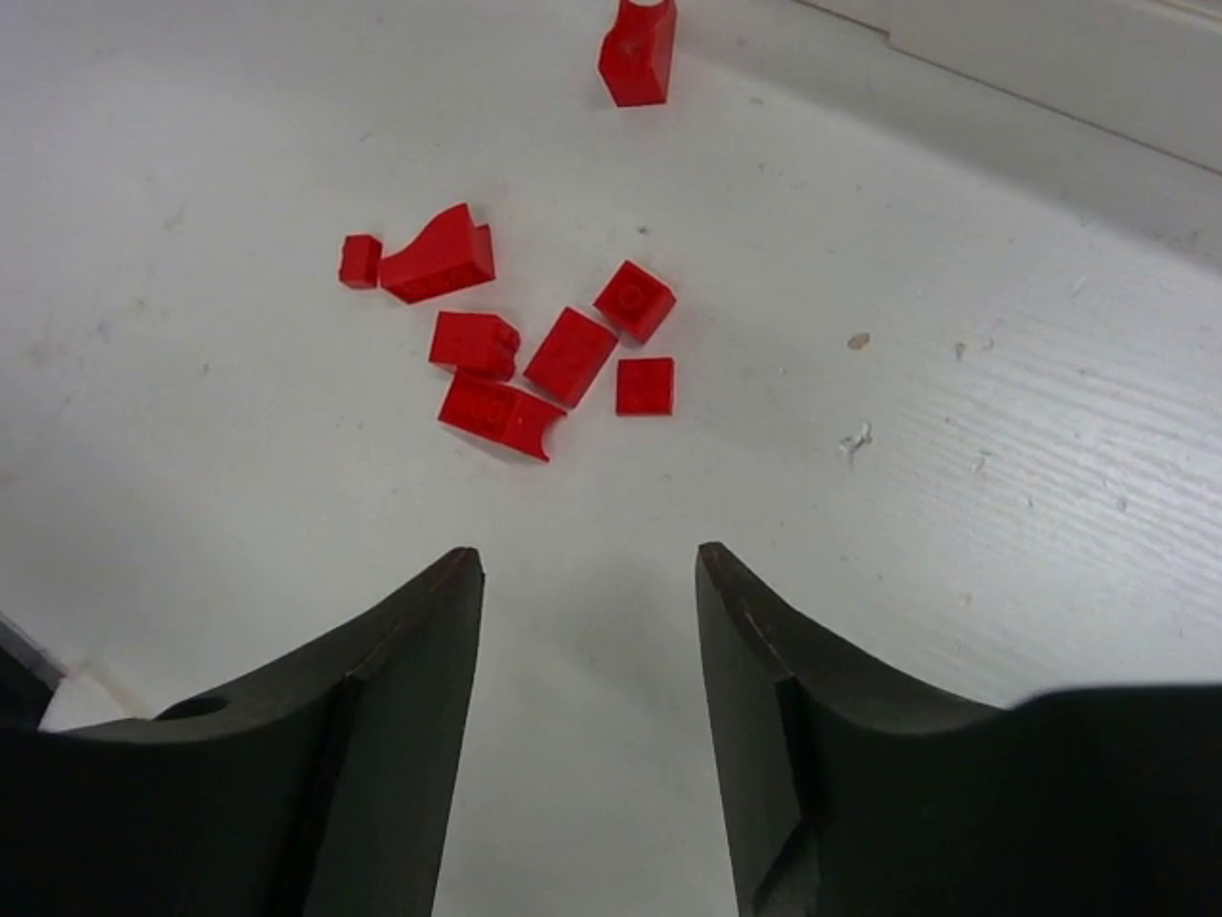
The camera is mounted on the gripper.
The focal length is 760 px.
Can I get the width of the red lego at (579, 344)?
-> 18 millimeters.
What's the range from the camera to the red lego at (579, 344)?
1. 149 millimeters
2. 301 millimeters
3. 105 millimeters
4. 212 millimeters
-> 4. 212 millimeters
